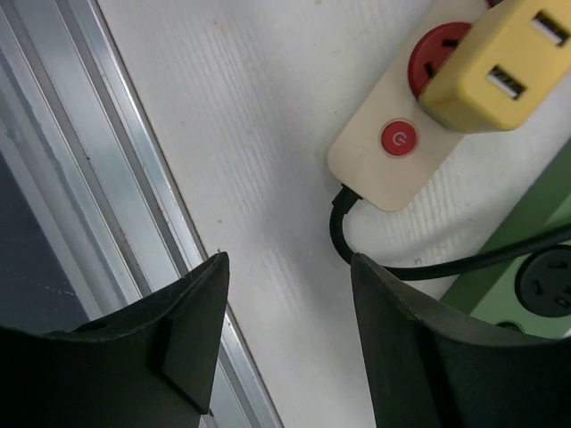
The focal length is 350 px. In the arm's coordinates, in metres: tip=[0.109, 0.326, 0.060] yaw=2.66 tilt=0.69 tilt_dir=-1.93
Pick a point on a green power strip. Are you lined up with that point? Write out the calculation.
Green power strip: at (484, 293)
Going straight down, the gripper lands at: (299, 233)
Gap right in the image ~ 0.093 m
Gap up in the image ~ -0.021 m
Image right, in the arm's axes = (cos(yaw), sin(yaw)) = (cos(2.66), sin(2.66)) = (-0.886, 0.463)
Image up, in the arm's axes = (-sin(yaw), cos(yaw)) = (-0.463, -0.886)
Move = gap right * image right + gap up * image up = 0.093 * (-0.886, 0.463) + (-0.021) * (-0.463, -0.886) = (-0.073, 0.062) m
New position = tip + move = (0.109, 0.326) + (-0.073, 0.062) = (0.036, 0.388) m
Distance to move = sqrt((-0.073)**2 + 0.062**2) = 0.096 m
Lined up (within 0.02 m)? 0.096 >= 0.02, so no
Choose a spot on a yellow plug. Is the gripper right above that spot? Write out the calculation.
Yellow plug: at (508, 62)
Going straight down, the gripper lands at: (299, 233)
Gap right in the image ~ 0.068 m
Gap up in the image ~ 0.073 m
Image right, in the arm's axes = (cos(yaw), sin(yaw)) = (cos(2.66), sin(2.66)) = (-0.886, 0.463)
Image up, in the arm's axes = (-sin(yaw), cos(yaw)) = (-0.463, -0.886)
Move = gap right * image right + gap up * image up = 0.068 * (-0.886, 0.463) + 0.073 * (-0.463, -0.886) = (-0.094, -0.033) m
New position = tip + move = (0.109, 0.326) + (-0.094, -0.033) = (0.015, 0.293) m
Distance to move = sqrt((-0.094)**2 + (-0.033)**2) = 0.100 m
Lined up (within 0.02 m)? 0.100 >= 0.02, so no
